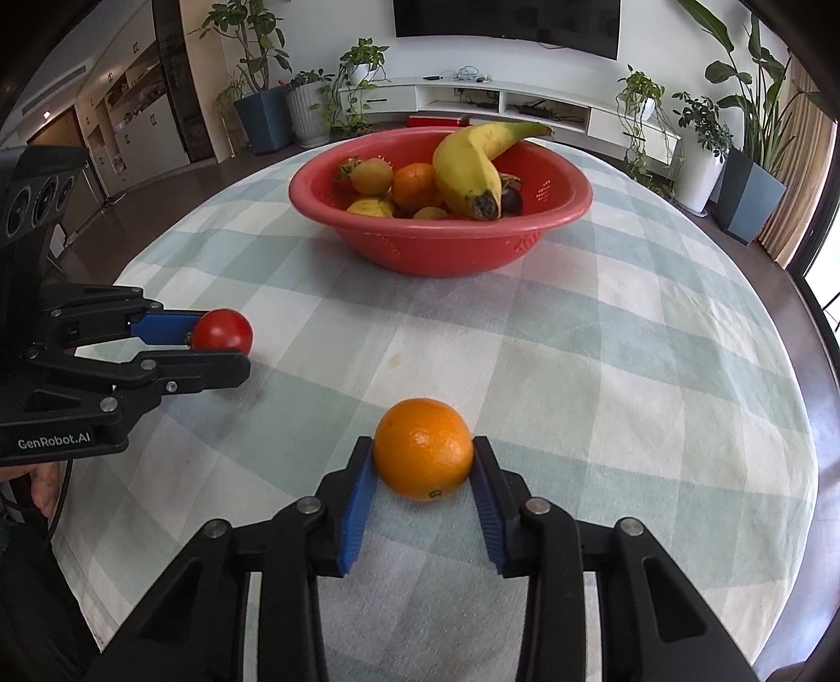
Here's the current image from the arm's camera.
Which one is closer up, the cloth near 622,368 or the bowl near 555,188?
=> The cloth
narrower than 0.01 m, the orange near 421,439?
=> No
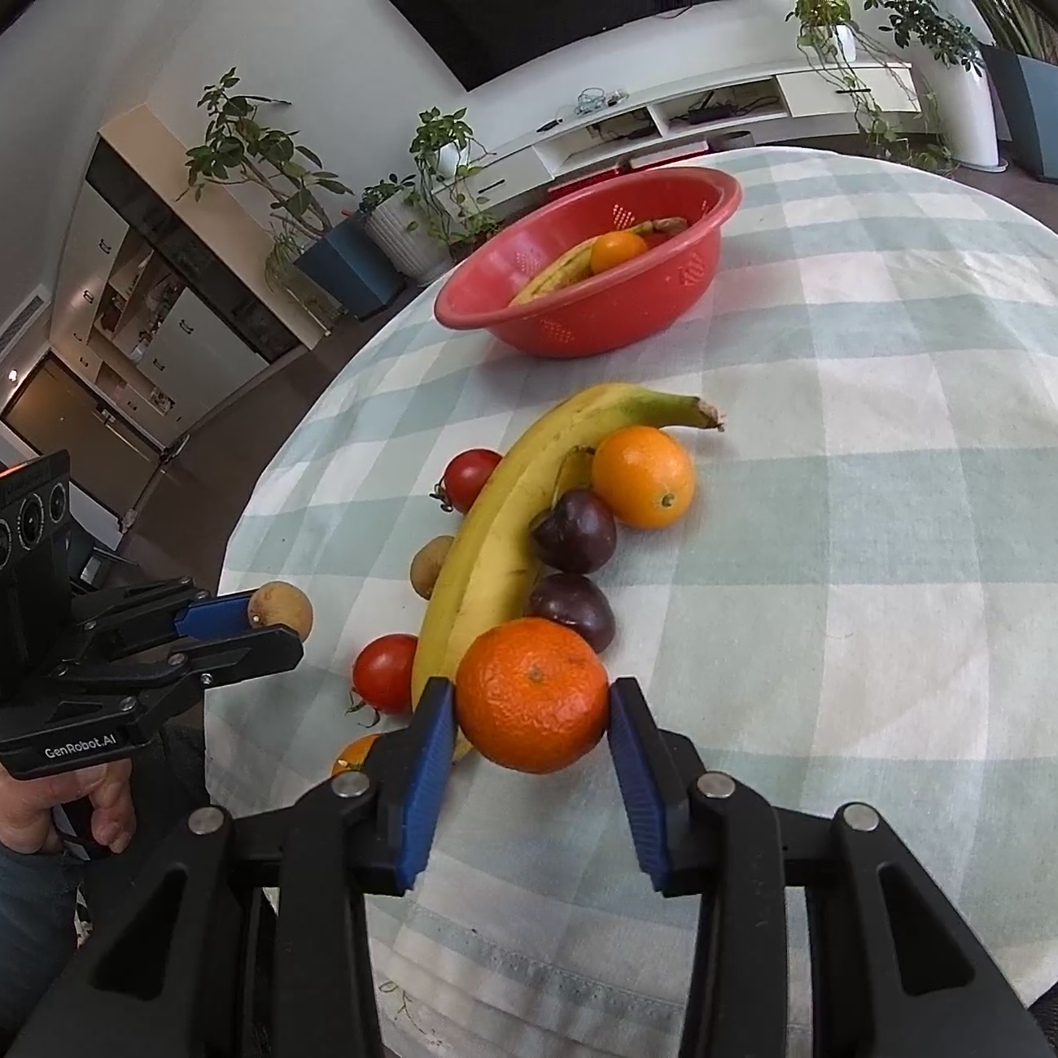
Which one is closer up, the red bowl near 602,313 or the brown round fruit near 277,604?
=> The brown round fruit
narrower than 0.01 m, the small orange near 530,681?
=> No
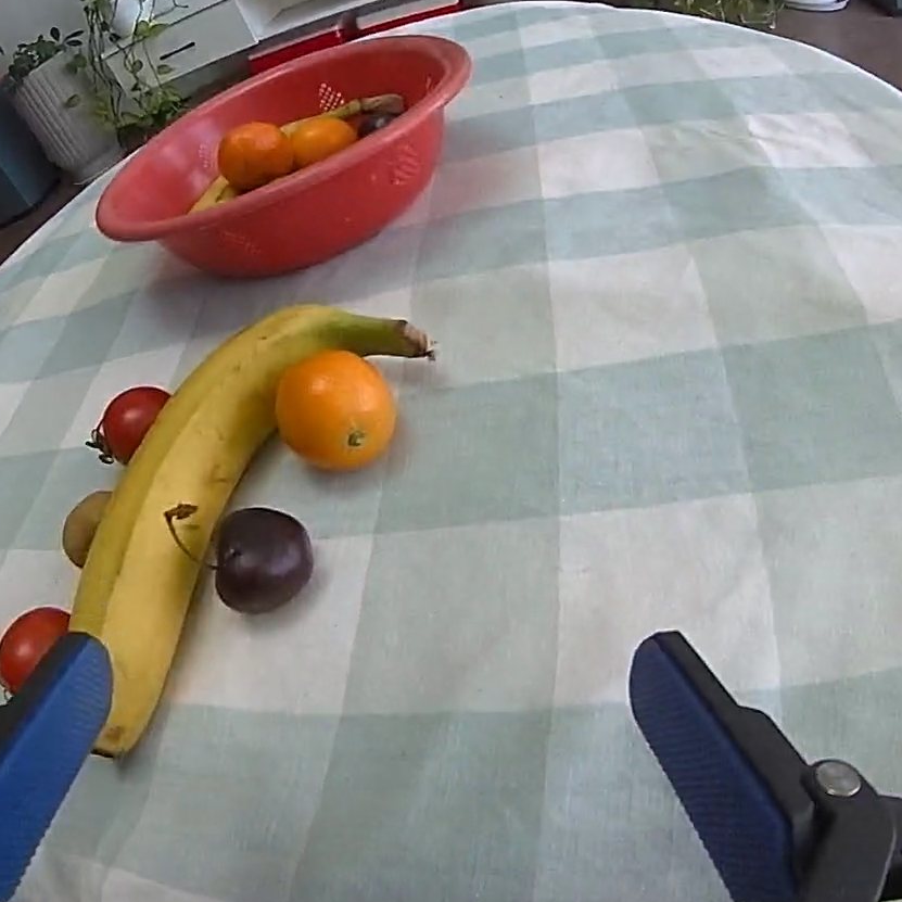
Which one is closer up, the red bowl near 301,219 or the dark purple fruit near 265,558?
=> The dark purple fruit
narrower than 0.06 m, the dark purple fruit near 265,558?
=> Yes
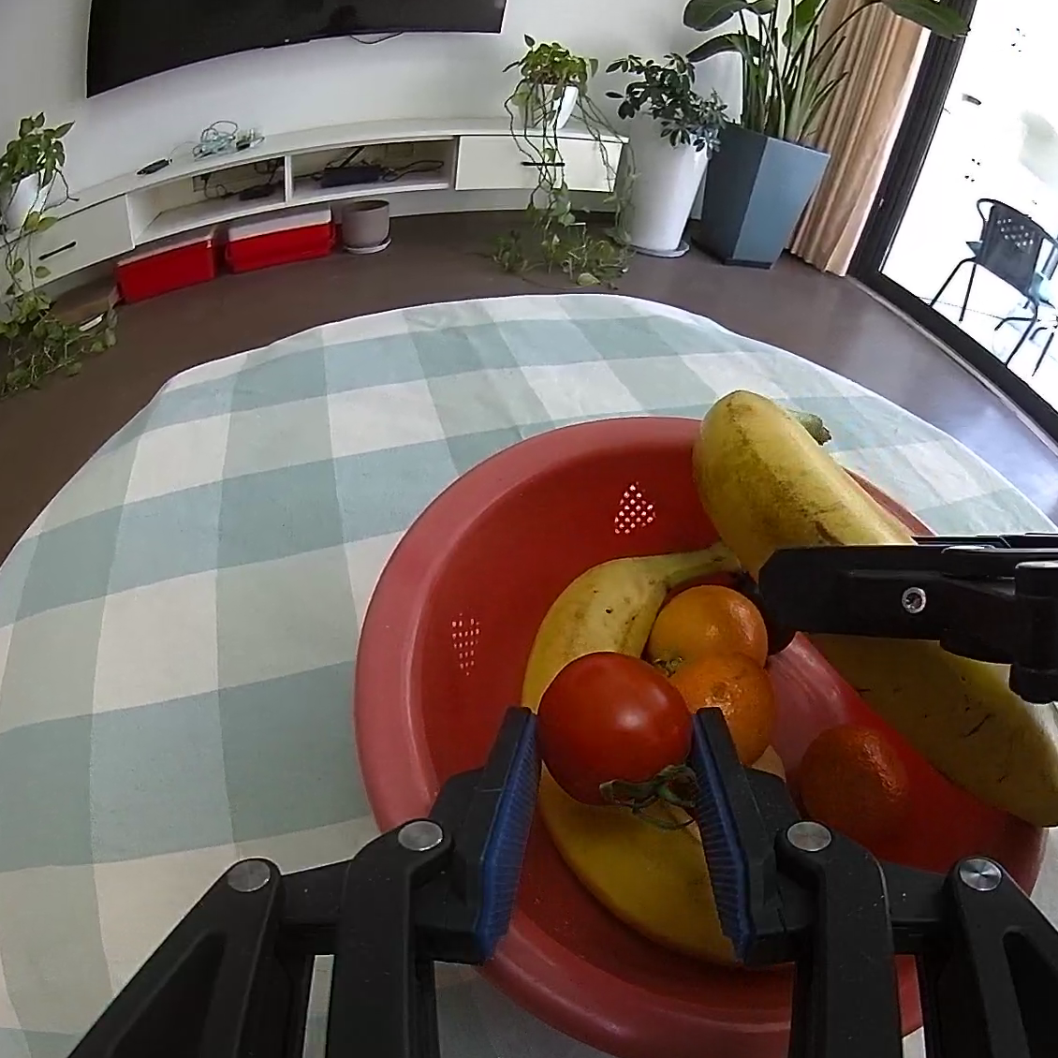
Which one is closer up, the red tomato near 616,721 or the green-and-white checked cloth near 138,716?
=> The red tomato
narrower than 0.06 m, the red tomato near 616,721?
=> Yes
